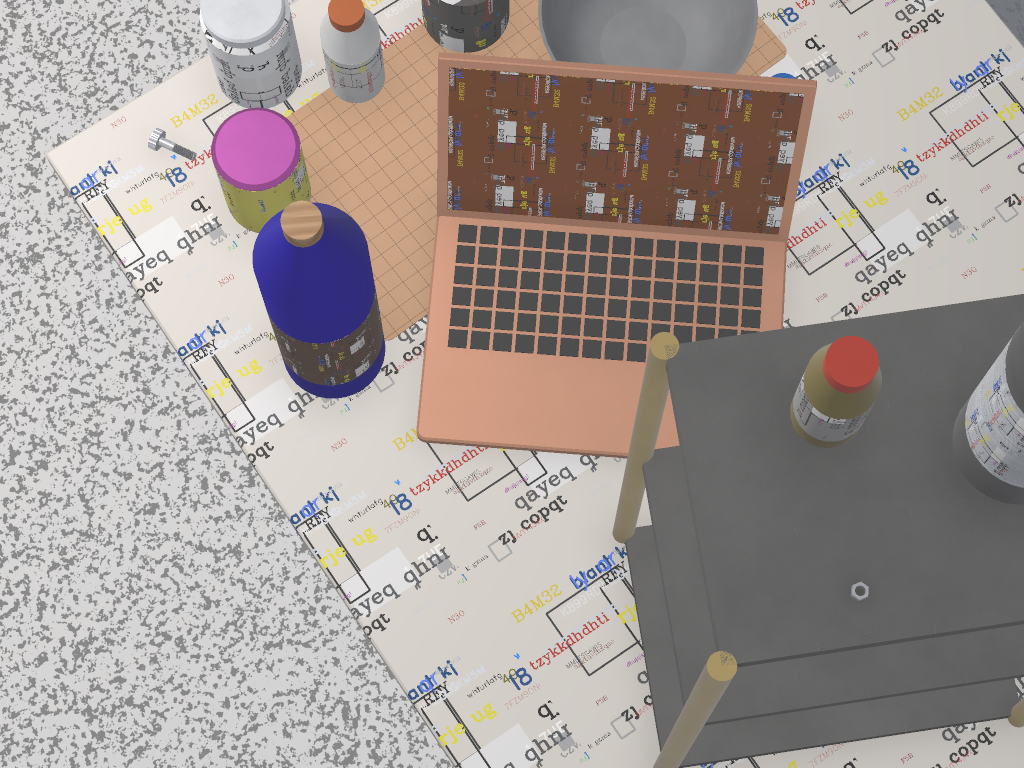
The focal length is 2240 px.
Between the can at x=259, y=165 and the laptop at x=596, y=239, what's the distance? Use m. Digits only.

0.3

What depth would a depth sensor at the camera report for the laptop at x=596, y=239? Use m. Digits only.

1.9

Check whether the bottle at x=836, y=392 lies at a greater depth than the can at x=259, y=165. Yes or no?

no

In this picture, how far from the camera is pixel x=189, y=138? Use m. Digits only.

2.0

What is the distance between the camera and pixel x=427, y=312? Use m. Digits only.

1.9

